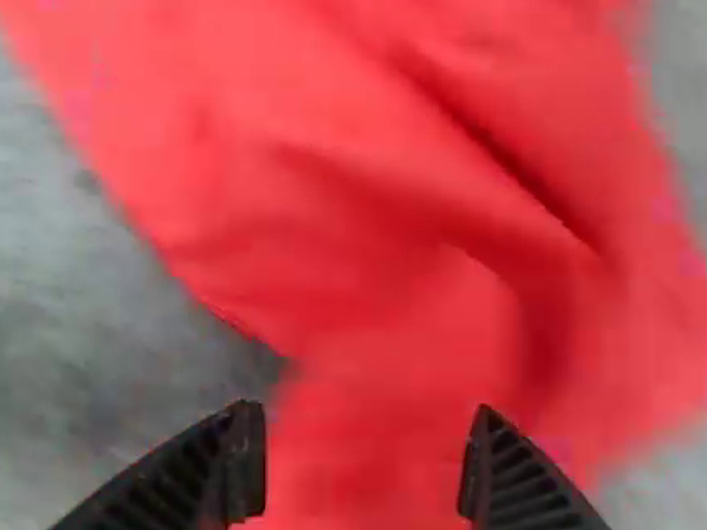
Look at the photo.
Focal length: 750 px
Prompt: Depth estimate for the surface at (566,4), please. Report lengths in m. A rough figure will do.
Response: about 0.26 m

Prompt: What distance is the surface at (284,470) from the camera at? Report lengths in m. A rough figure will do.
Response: about 0.24 m

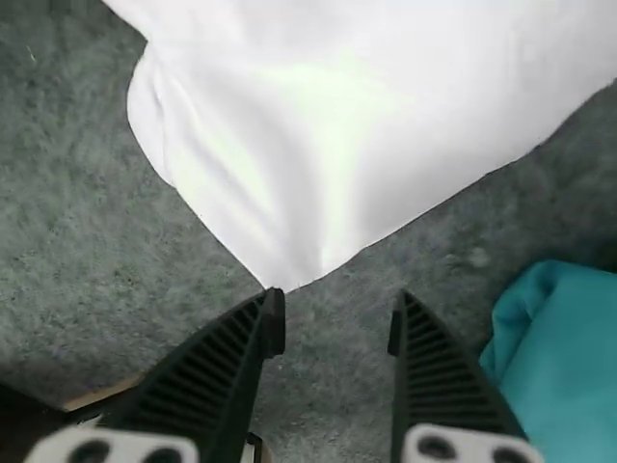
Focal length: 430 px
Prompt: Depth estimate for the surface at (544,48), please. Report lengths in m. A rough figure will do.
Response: about 0.16 m

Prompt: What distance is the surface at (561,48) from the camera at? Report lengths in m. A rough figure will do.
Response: about 0.16 m

